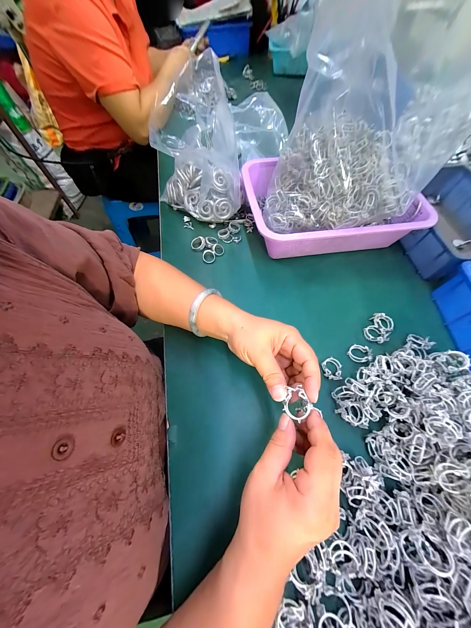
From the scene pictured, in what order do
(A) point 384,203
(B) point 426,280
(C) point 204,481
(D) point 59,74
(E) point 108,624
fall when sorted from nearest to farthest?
1. (E) point 108,624
2. (C) point 204,481
3. (A) point 384,203
4. (B) point 426,280
5. (D) point 59,74

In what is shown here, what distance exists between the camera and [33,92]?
1.569 metres

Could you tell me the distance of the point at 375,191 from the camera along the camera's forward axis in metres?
0.301

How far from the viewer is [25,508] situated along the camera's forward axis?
0.400ft

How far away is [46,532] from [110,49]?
2.617 feet

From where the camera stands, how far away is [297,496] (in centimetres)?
15.3

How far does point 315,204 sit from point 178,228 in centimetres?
26.4

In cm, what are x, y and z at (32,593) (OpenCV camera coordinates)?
(-10.7, 14.7, 11.0)

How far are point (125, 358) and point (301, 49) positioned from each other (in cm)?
110.8

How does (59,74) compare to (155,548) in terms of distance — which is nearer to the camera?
(155,548)

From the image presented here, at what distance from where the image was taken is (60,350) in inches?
6.38

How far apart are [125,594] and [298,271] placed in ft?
1.379

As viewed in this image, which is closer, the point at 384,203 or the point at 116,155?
the point at 384,203

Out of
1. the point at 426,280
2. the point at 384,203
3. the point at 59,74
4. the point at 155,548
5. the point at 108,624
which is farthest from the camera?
the point at 59,74

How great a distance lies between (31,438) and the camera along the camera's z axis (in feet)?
0.441

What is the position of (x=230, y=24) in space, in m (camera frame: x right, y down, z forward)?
(-0.018, -1.040, 0.752)

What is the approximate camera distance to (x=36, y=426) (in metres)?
0.138

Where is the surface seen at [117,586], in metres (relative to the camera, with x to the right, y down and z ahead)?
(-0.077, 0.178, 0.137)

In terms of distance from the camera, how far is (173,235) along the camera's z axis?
0.418 m

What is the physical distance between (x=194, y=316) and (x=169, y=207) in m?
0.319

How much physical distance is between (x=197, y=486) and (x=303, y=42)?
3.922 ft

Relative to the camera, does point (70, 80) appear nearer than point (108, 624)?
No

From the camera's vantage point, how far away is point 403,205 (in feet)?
0.988
